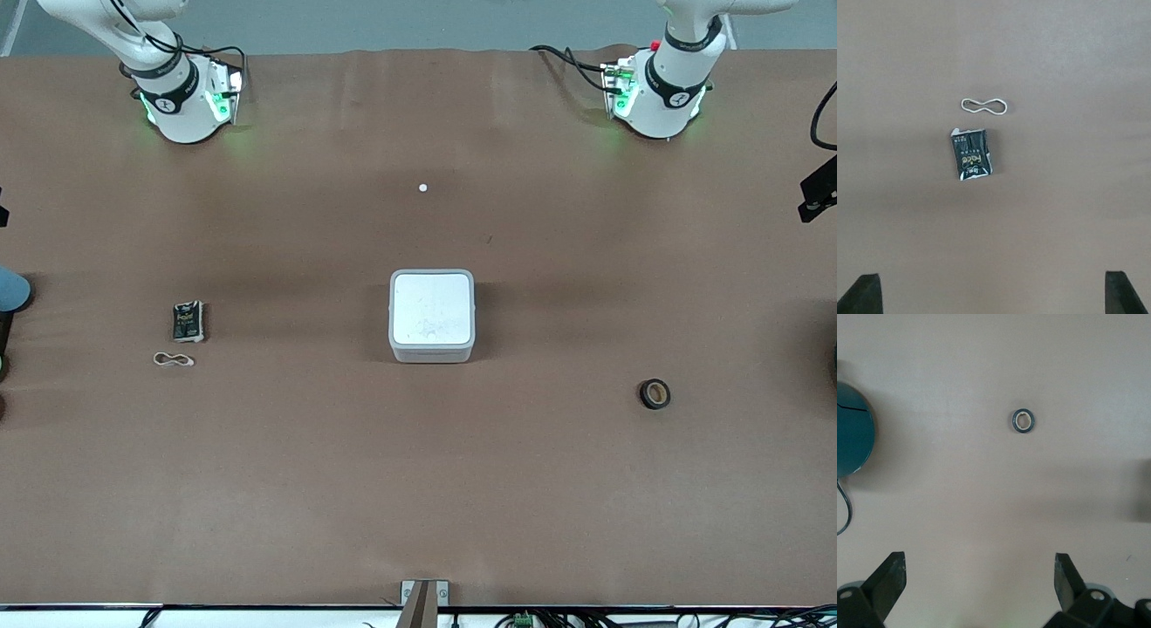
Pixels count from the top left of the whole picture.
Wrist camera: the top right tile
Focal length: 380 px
Input: In which lateral direction, left or right, does the black packet at (971, 155) sit relative to the gripper?
Output: Left.
Input: What's the depth to the black packet at (971, 155)?
Output: Approximately 58.8 centimeters.
